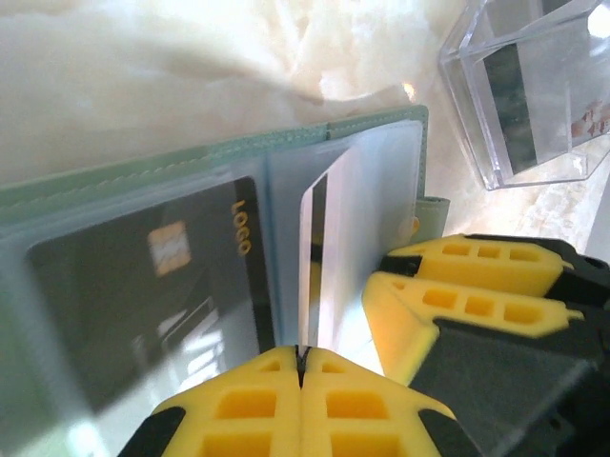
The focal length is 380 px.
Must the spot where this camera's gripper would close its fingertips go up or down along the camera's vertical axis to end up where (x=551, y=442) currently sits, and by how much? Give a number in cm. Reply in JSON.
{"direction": "down", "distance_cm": 2.5}

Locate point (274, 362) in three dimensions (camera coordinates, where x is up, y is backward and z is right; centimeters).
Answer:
(-2.9, -8.2, -0.5)

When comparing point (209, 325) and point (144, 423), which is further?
point (209, 325)

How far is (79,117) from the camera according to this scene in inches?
3.01

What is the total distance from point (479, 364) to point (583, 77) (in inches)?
5.66

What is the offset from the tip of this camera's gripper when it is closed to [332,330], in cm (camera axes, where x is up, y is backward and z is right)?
(-0.1, -4.0, 1.1)

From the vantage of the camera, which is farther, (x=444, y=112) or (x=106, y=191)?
(x=444, y=112)

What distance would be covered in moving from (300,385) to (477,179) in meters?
0.185

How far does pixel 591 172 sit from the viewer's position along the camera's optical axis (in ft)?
0.639

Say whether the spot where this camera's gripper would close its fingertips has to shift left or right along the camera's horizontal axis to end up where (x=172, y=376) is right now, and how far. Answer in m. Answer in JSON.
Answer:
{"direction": "left", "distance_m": 0.034}

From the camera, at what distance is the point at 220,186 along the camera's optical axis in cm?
9.3

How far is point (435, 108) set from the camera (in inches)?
6.44

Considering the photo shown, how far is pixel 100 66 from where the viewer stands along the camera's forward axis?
7.6 cm

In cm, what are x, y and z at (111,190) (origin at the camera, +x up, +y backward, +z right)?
(0.9, -7.8, -3.9)

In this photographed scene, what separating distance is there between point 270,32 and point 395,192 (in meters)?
0.073

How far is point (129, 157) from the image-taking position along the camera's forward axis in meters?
0.085

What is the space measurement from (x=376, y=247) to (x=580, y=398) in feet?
0.247

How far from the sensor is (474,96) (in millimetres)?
170

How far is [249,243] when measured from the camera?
104 mm

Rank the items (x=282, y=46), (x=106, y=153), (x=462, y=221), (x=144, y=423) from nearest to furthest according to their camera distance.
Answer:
(x=144, y=423) → (x=106, y=153) → (x=282, y=46) → (x=462, y=221)

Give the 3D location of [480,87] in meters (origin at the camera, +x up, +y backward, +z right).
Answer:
(0.064, -0.166, 0.081)

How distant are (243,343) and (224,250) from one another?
3.2 cm

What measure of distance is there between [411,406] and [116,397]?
67mm

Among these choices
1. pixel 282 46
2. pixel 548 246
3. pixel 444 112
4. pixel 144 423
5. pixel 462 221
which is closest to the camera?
pixel 144 423

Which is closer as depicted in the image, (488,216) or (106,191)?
(106,191)

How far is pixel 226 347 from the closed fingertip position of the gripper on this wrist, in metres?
0.026

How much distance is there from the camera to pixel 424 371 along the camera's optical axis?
11.3 cm
